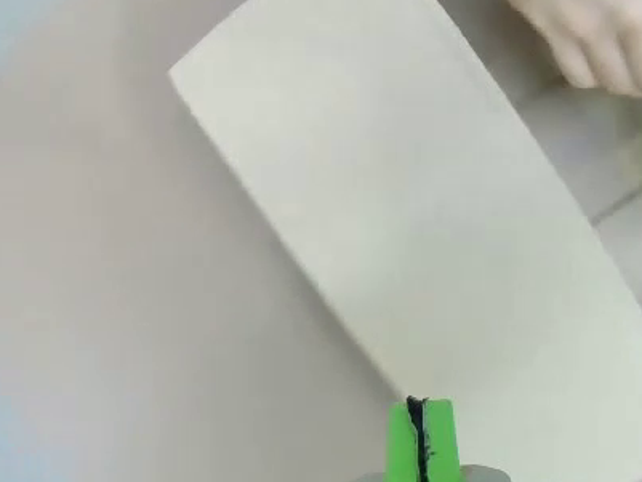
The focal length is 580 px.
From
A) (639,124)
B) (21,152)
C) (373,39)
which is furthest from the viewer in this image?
(21,152)

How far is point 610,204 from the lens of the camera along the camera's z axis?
34.7cm

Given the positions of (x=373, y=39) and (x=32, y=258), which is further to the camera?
(x=32, y=258)

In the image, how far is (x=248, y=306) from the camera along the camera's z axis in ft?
1.337

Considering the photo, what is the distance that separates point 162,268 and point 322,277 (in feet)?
0.564

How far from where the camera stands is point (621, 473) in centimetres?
27.9

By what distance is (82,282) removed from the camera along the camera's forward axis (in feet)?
1.415

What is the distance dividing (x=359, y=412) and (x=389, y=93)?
238 mm

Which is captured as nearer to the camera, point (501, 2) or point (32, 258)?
point (501, 2)

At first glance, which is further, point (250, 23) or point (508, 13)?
point (508, 13)

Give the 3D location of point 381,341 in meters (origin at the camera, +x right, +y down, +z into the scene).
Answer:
(0.031, 0.051, 0.290)

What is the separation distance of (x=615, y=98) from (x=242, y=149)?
0.239 metres

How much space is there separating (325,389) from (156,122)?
0.743ft

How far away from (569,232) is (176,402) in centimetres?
31.8

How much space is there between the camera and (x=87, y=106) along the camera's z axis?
404mm

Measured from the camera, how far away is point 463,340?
0.928 feet

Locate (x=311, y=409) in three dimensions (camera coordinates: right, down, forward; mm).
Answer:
(-8, 123, 413)

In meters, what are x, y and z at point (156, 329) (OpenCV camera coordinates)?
(-0.126, 0.065, 0.425)

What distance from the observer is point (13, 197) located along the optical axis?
43.1cm

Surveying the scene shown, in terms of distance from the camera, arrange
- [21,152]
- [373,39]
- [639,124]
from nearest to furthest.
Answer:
1. [373,39]
2. [639,124]
3. [21,152]

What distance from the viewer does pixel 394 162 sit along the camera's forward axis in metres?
0.274

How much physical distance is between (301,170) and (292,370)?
0.593 ft

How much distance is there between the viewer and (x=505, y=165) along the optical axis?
10.38 inches
